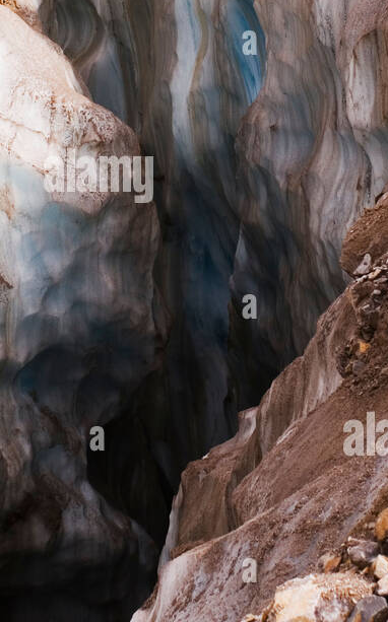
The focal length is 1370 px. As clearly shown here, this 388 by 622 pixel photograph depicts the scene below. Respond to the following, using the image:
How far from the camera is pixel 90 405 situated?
45.2 ft

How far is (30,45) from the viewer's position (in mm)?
12343

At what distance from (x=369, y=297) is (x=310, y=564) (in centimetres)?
193

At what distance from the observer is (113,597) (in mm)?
13622

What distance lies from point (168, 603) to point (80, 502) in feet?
17.6

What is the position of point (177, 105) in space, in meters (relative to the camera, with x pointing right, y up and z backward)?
(-0.17, 2.15, -14.23)

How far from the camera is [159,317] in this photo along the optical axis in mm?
13894

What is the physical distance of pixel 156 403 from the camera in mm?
15190

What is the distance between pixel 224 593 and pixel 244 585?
221 millimetres

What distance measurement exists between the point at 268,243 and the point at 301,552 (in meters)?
7.17

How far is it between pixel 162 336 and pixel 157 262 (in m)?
1.19

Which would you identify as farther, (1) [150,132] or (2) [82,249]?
(1) [150,132]

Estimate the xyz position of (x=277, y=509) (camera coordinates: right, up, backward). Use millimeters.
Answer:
(438, -1046, -7361)

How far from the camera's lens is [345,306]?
8.82 meters

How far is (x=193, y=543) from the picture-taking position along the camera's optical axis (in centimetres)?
958

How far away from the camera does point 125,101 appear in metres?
14.9

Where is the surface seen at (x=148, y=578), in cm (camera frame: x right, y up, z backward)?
(-45, -265, -1376)

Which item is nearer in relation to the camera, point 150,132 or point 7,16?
point 7,16

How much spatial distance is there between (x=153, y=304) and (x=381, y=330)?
5911 mm

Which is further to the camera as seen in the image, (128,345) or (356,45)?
(128,345)

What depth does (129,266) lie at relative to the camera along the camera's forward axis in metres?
13.1
